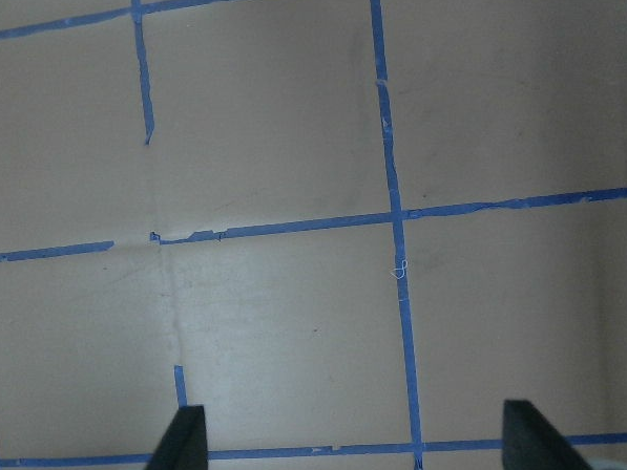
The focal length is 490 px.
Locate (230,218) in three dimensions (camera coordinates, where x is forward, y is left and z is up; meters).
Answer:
(0.511, 0.087, 0.017)

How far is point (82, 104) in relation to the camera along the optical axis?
52.2 cm

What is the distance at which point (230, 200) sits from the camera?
1.673 feet

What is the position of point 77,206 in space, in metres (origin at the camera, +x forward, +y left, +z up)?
(0.531, 0.256, 0.031)

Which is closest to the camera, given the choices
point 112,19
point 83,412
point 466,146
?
point 466,146

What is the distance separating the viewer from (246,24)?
0.49m

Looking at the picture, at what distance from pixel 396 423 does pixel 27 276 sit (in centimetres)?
43.2

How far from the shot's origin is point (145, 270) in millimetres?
526

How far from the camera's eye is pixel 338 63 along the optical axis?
487mm

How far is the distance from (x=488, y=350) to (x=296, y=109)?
0.31 m

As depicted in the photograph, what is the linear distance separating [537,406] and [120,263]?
18.00 inches

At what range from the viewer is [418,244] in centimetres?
48.9

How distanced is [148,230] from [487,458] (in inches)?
16.73

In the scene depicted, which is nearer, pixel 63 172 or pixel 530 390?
pixel 530 390

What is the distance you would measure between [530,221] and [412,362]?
18.2 cm

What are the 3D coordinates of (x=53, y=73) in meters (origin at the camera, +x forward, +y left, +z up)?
(0.523, 0.279, 0.173)

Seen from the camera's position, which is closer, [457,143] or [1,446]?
[457,143]

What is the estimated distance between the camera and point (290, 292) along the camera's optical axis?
20.03 inches

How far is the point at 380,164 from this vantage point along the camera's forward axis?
0.49 metres

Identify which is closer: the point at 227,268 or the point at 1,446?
the point at 227,268

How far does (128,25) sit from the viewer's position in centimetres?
51.0

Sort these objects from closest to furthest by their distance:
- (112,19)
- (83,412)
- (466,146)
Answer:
(466,146), (112,19), (83,412)

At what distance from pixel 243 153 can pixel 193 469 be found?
0.40 metres
